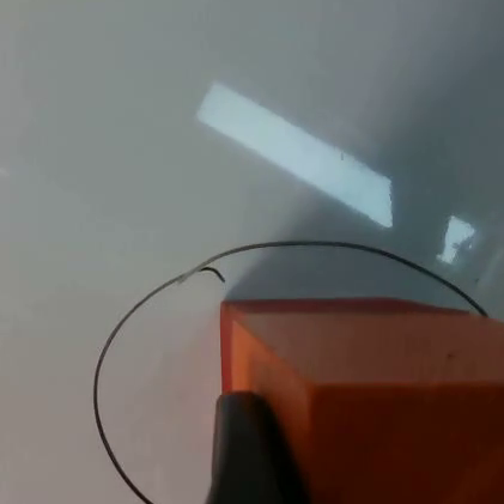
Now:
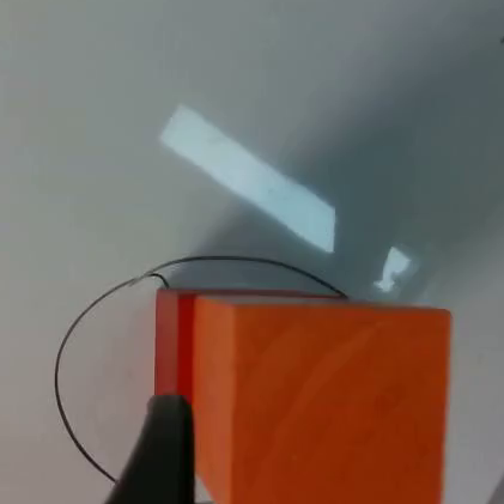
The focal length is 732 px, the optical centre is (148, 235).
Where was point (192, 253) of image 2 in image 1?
[249, 241]
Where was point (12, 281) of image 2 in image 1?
[39, 284]
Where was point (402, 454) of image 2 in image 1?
out of view
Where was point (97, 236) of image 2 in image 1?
[136, 226]
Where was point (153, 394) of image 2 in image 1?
[212, 410]
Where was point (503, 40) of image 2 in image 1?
out of view
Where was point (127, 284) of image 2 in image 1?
[174, 281]
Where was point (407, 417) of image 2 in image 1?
out of view
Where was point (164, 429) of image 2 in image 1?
on the gripper
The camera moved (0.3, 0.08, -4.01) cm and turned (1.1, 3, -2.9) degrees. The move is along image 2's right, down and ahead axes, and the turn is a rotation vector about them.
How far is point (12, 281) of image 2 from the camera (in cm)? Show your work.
In image 1: (39, 284)
Lens distortion: small
Without the rotation = (39, 284) rotated by (-1.1, -3, 2.9) degrees = (-3, 292)
Shift in x = -3 - 12 = -15 px
Pixels from centre = -3 - 148 = -151 px
Depth = (focal length * move right - pixels from centre * move ahead) / shift = (732 * 0.3 - (-151) * (-4.01)) / (-15) = (219.6 - 605.51) / (-15) = -385.91 / (-15) = 25.7 cm
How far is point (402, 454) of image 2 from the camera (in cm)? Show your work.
In image 1: out of view, so can't triangulate
Depth ≈ 15.9 cm
